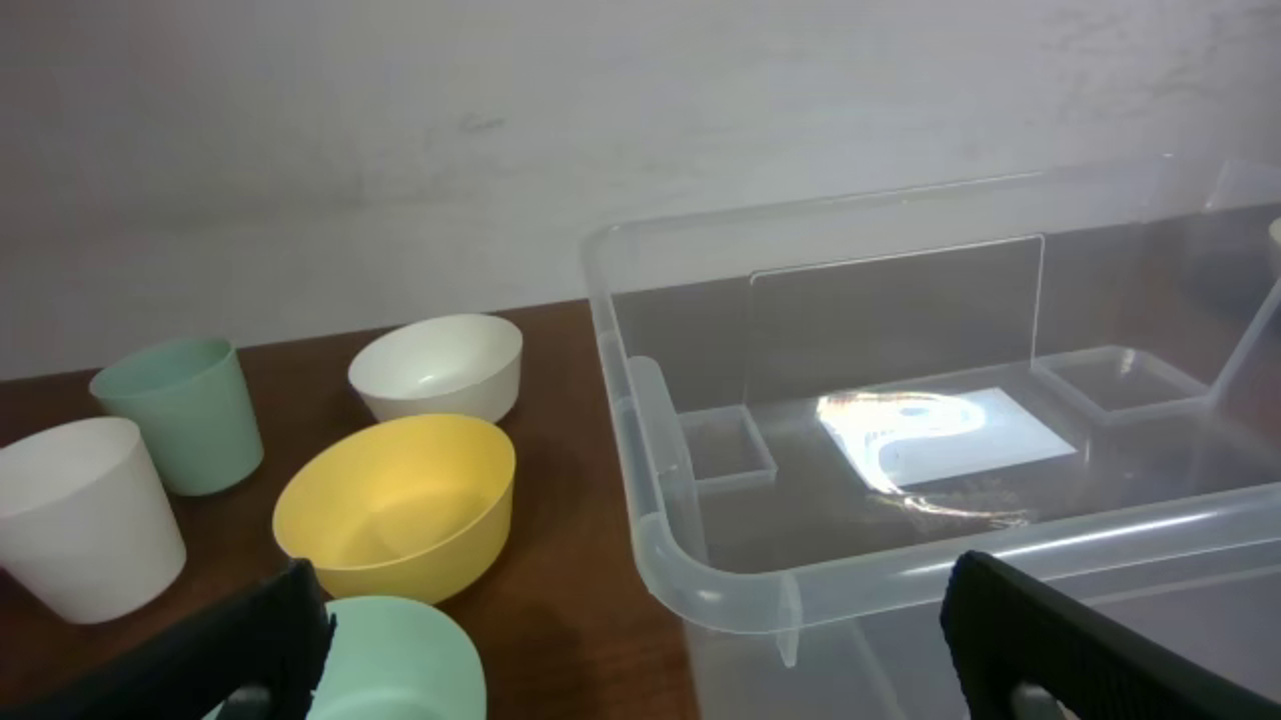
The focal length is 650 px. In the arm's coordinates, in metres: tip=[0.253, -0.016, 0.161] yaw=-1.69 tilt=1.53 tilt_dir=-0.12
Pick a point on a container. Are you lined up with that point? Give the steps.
Container: pixel (91, 541)
Spot straight below the gripper: below the picture
Gap right in the picture ~ -0.271 m
Gap up in the picture ~ 0.158 m
Picture right, in the arm's axes = (cos(yaw), sin(yaw)) = (cos(-1.69), sin(-1.69)) = (-0.119, -0.993)
Picture up, in the arm's axes = (-sin(yaw), cos(yaw)) = (0.993, -0.119)
Move = gap right * picture right + gap up * picture up = -0.271 * (-0.119, -0.993) + 0.158 * (0.993, -0.119) = (0.189, 0.250) m
New position = tip + move = (0.253, -0.016) + (0.189, 0.250) = (0.442, 0.234) m
Distance to move = sqrt(0.189**2 + 0.250**2) = 0.313 m
Lined up (within 0.02 m)? 0.313 >= 0.02, so no
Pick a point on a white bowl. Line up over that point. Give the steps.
White bowl: pixel (437, 367)
Spot straight below the gripper: below the picture
Gap right in the picture ~ -0.171 m
Gap up in the picture ~ 0.368 m
Picture right, in the arm's axes = (cos(yaw), sin(yaw)) = (cos(-1.69), sin(-1.69)) = (-0.119, -0.993)
Picture up, in the arm's axes = (-sin(yaw), cos(yaw)) = (0.993, -0.119)
Move = gap right * picture right + gap up * picture up = -0.171 * (-0.119, -0.993) + 0.368 * (0.993, -0.119) = (0.386, 0.126) m
New position = tip + move = (0.253, -0.016) + (0.386, 0.126) = (0.639, 0.110) m
Distance to move = sqrt(0.386**2 + 0.126**2) = 0.406 m
Lined up before the move (within 0.02 m)? 0.406 >= 0.02, so no
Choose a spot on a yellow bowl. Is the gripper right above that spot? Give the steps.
Yellow bowl: pixel (393, 509)
Spot straight below the gripper: below the picture
Gap right in the picture ~ -0.158 m
Gap up in the picture ~ 0.219 m
Picture right, in the arm's axes = (cos(yaw), sin(yaw)) = (cos(-1.69), sin(-1.69)) = (-0.119, -0.993)
Picture up, in the arm's axes = (-sin(yaw), cos(yaw)) = (0.993, -0.119)
Move = gap right * picture right + gap up * picture up = -0.158 * (-0.119, -0.993) + 0.219 * (0.993, -0.119) = (0.236, 0.131) m
New position = tip + move = (0.253, -0.016) + (0.236, 0.131) = (0.489, 0.115) m
Distance to move = sqrt(0.236**2 + 0.131**2) = 0.270 m
Lined up (within 0.02 m)? 0.270 >= 0.02, so no
